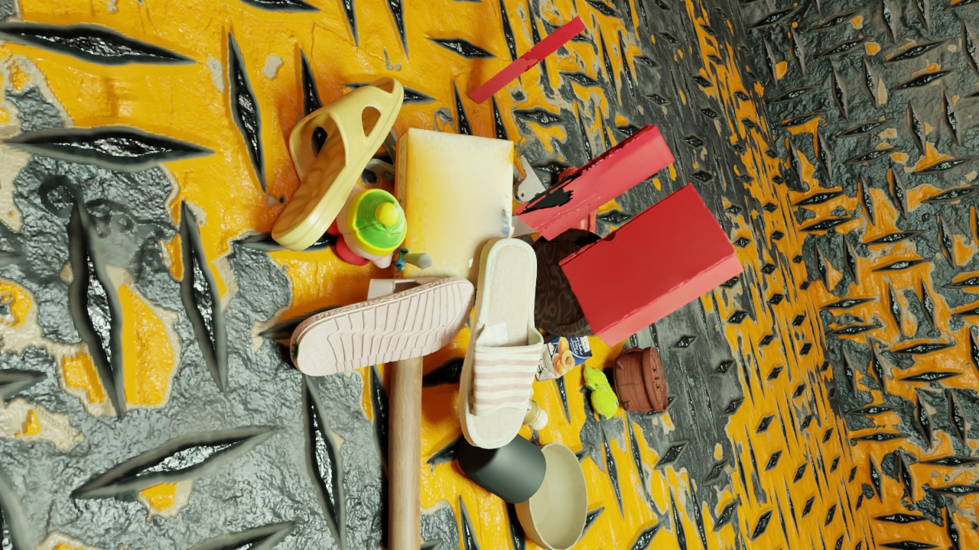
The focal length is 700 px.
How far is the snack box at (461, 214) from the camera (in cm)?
90.1
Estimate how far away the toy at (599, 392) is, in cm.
123.1
